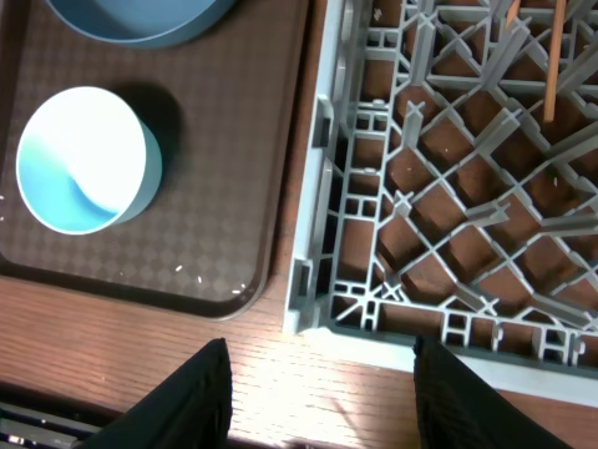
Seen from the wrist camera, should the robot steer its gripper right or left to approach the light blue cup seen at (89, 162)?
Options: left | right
left
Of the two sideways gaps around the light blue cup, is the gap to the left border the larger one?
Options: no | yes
no
